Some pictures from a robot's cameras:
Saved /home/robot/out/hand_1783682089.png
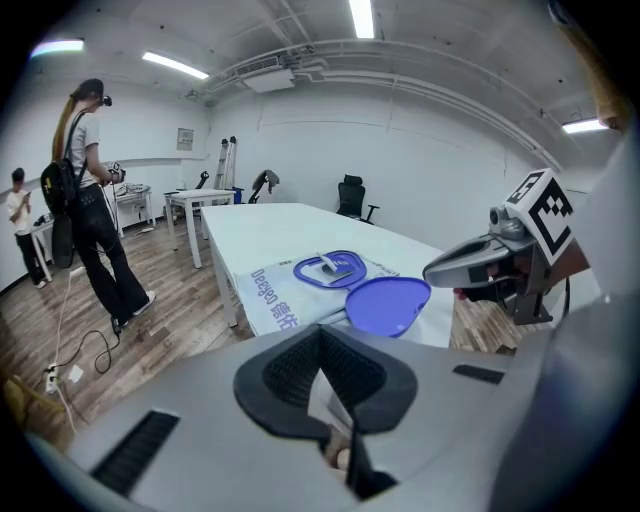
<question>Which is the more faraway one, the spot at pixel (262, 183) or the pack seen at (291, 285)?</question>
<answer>That would be the spot at pixel (262, 183).</answer>
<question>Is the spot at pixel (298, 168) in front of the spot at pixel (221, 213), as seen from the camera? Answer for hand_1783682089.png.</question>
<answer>no</answer>
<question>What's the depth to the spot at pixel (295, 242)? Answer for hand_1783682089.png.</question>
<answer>343mm from the camera.</answer>
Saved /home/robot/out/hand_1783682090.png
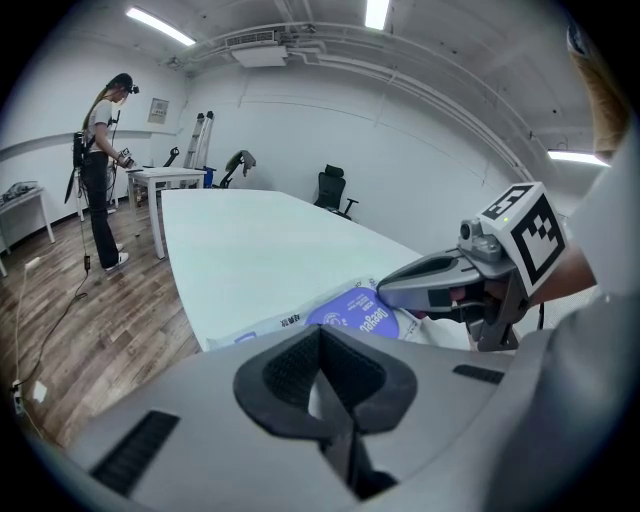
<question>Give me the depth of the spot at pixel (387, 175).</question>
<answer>Looks like 2324mm.</answer>
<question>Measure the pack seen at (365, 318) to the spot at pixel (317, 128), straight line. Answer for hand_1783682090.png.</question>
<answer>Straight line: 2972mm.</answer>
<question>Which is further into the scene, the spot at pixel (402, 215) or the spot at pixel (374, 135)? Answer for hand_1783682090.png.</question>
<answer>The spot at pixel (402, 215), by depth.</answer>
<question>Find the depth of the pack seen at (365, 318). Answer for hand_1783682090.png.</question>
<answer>It's about 131mm away.</answer>
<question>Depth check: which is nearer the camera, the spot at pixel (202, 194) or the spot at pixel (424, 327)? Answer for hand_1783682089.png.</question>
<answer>It's the spot at pixel (424, 327).</answer>
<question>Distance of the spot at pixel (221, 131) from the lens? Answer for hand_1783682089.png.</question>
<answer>The camera is 2762mm from the spot at pixel (221, 131).</answer>
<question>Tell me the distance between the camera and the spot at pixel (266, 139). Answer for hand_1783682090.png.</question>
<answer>The depth is 2299mm.</answer>
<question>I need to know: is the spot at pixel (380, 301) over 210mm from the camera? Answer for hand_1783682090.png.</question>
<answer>no</answer>
